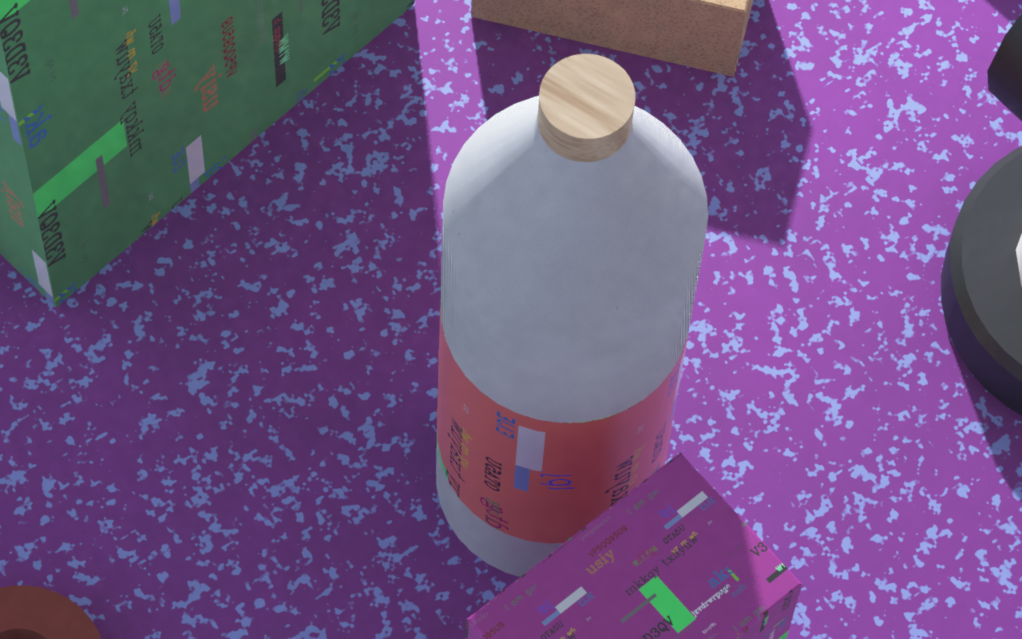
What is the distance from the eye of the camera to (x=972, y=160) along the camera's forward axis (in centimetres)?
145.4

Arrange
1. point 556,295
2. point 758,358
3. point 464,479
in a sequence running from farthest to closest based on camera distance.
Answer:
point 758,358 → point 464,479 → point 556,295

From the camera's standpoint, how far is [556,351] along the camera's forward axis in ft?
3.866

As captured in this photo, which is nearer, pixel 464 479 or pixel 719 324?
pixel 464 479

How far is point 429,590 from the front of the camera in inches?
53.90

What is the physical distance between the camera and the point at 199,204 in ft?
4.710

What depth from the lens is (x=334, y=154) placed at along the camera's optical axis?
56.97 inches

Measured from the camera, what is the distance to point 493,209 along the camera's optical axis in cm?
115.1

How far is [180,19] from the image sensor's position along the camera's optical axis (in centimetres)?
131.5

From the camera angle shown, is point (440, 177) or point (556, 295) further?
point (440, 177)

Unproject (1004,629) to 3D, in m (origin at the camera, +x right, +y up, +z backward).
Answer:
(0.190, -0.119, -1.369)

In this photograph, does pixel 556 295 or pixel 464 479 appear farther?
pixel 464 479

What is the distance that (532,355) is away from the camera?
1185mm

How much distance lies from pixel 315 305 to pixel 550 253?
0.289 metres

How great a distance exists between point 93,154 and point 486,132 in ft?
0.727

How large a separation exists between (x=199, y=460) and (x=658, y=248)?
0.300 m

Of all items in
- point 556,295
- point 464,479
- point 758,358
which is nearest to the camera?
point 556,295

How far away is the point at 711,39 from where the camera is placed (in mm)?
1444

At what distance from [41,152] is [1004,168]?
384 millimetres

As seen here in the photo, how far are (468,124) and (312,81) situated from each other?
0.216 ft

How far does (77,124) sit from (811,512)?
0.323 m

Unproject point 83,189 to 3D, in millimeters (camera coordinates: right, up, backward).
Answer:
(-163, 49, -1354)

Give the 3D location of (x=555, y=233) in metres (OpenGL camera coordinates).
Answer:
(0.014, 0.027, -1.139)
